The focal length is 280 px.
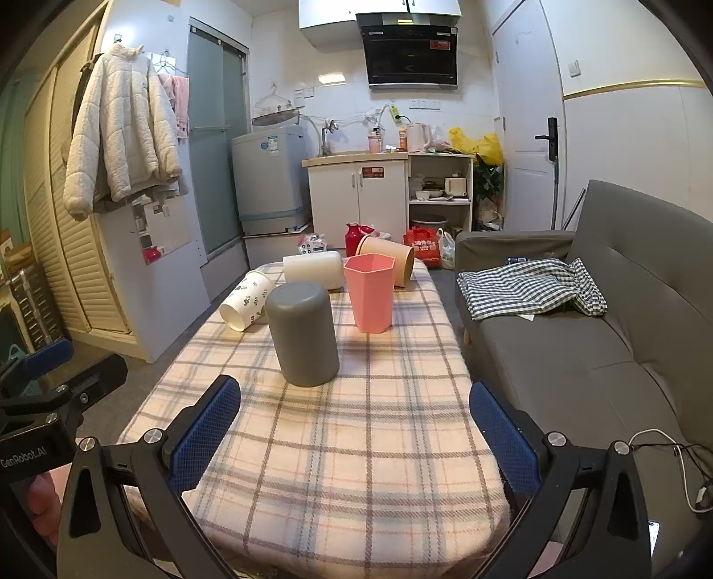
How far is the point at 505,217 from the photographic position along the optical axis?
1.920m

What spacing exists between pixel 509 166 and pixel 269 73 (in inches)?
86.60

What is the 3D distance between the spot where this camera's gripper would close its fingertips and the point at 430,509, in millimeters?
139

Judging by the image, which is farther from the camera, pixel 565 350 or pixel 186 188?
pixel 186 188

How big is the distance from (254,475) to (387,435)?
126 mm

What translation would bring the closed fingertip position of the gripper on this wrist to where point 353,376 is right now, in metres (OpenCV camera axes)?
(-0.005, 0.051, 0.175)

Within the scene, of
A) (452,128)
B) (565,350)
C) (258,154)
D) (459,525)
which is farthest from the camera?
(452,128)

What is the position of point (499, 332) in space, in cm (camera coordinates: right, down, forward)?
(38.8, 9.0, 67.3)

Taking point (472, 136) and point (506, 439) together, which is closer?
point (506, 439)

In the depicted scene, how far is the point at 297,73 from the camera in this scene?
1.752 m

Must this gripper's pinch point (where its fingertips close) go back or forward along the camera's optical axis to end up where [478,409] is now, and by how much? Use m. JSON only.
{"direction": "back", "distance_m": 0.035}

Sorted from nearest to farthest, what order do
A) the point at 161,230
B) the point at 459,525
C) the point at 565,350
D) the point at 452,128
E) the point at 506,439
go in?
the point at 506,439 → the point at 459,525 → the point at 565,350 → the point at 161,230 → the point at 452,128

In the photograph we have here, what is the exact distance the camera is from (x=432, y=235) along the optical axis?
1.817 m

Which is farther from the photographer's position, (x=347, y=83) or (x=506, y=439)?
(x=347, y=83)

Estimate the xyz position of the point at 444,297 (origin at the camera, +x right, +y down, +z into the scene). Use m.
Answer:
(0.495, -0.009, 1.493)

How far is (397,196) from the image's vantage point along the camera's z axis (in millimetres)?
1831

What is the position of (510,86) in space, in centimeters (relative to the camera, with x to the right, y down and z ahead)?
(111.6, -154.5, 129.9)

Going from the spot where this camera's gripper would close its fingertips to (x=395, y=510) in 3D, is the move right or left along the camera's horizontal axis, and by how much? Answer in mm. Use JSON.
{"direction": "right", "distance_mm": 28}

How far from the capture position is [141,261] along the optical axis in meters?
1.010

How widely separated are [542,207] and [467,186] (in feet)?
2.239

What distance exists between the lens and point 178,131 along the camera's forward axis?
3.407 feet

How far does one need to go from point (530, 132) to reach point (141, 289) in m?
2.380

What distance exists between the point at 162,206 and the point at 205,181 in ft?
1.593

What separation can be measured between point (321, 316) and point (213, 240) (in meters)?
1.764

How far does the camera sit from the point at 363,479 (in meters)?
0.190

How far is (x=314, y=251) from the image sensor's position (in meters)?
1.933

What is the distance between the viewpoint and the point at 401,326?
0.385m
